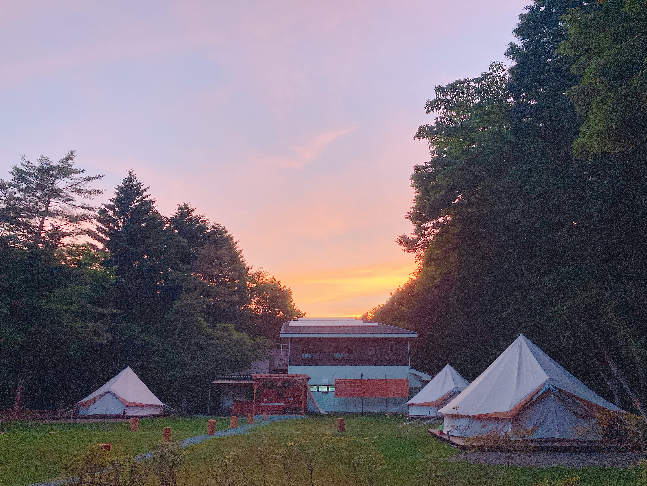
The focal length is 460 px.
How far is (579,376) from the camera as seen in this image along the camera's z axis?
2391 centimetres

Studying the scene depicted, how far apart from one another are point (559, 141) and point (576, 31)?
7.89 meters

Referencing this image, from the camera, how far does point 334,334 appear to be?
3144 cm

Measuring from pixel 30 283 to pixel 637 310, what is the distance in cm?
2873

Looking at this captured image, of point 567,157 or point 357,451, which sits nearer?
point 357,451

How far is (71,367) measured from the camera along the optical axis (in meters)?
30.7

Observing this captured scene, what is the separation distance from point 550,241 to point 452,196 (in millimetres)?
5419

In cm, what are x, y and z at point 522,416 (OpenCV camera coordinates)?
(579, 502, 1344)

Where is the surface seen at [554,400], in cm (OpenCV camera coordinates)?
(670, 456, 1341)

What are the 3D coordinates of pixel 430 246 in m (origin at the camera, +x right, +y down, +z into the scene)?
(6.43, 0.24, 27.80)

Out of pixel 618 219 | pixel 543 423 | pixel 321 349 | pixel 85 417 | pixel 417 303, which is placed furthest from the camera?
pixel 417 303

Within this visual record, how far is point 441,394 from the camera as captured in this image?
2417 centimetres

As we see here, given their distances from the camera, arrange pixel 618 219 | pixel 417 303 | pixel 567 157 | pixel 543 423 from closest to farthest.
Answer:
pixel 543 423 → pixel 618 219 → pixel 567 157 → pixel 417 303

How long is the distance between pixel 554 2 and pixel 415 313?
78.2ft

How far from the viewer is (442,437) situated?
47.9 feet

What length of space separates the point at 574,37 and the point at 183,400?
3013 cm

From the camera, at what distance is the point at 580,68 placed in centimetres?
1503

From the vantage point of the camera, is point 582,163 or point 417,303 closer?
point 582,163

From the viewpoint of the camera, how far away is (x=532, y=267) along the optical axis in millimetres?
24312

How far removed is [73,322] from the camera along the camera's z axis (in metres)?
27.1

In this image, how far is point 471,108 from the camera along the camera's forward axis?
24.5 metres

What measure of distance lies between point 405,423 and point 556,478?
13594mm

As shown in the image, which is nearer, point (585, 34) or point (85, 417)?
point (585, 34)
